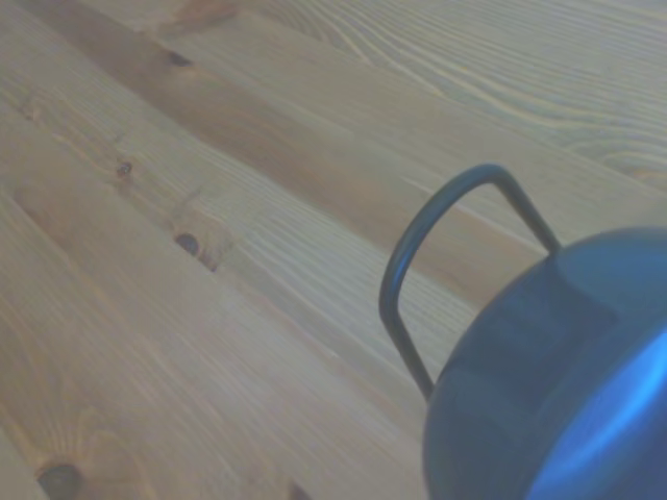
Question: Give a pixel on any knotty pine boards, and its distance along the optical axis in meters. Write 'not visible' for anything that's not in the picture.
Answer: (188, 240), 0.348m

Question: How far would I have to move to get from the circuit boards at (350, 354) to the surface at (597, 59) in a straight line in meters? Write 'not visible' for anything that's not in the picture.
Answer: not visible

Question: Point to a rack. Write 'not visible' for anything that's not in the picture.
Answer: not visible

